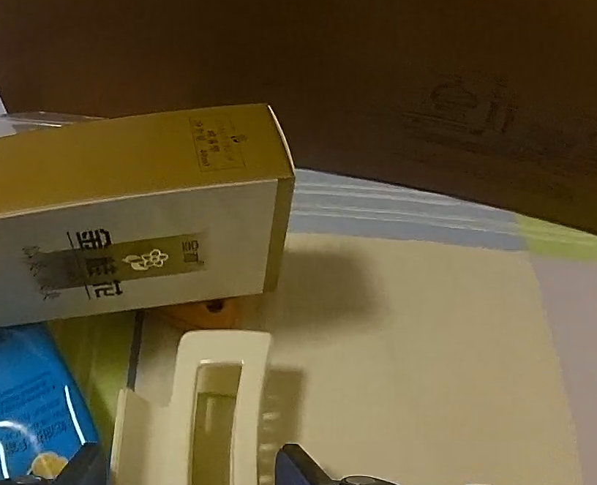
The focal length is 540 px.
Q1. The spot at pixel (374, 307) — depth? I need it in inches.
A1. 8.3 inches.

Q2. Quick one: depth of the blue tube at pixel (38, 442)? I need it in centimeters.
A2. 15.8 centimeters.

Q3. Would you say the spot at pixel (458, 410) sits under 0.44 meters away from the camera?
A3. Yes.

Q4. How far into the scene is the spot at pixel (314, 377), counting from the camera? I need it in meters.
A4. 0.190 meters.

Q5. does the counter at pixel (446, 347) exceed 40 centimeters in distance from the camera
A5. No.

